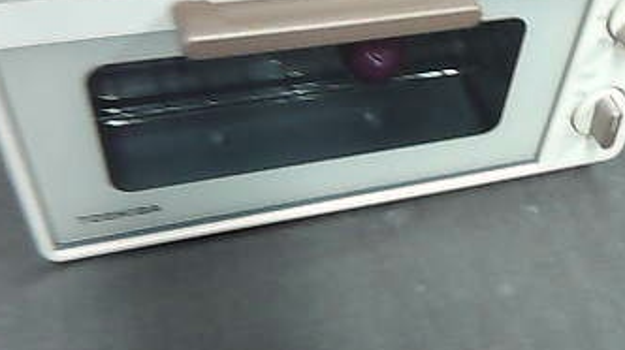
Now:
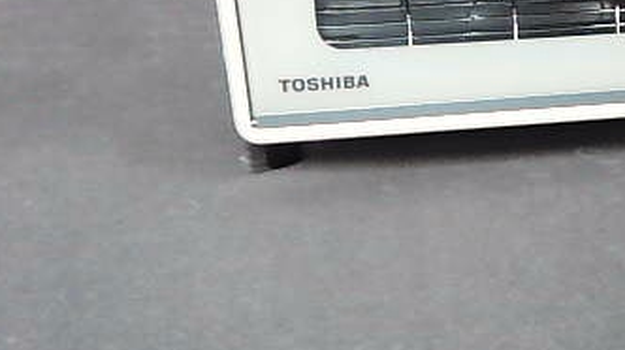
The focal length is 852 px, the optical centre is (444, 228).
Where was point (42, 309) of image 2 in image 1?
out of view
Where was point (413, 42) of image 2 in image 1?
[197, 179]
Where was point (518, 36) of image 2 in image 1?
[288, 164]
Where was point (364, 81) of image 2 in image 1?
[155, 208]
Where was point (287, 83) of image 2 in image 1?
[84, 219]
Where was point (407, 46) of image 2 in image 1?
[192, 182]
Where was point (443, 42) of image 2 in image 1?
[223, 176]
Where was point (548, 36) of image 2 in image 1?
[314, 161]
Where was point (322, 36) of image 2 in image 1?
[115, 186]
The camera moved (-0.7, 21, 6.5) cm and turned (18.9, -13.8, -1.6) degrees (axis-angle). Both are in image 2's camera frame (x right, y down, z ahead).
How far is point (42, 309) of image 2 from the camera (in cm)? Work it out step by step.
In image 1: out of view, so can't triangulate
Estimated depth ≈ 34.1 cm
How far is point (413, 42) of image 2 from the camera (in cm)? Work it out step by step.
In image 1: (197, 179)
Lens distortion: small
Without the rotation = (197, 179) rotated by (-18.9, 13.8, 1.6) degrees = (403, 459)
Parallax in y = 459 - 42 = 417 px
Pixels from centre = 459 - 228 = 231 px
Depth = (focal length * move down - pixels from centre * move ahead) / parallax = (852 * 21 - 231 * 6.5) / 417 = (17892 - 1501.5) / 417 = 16390.5 / 417 = 39.3 cm
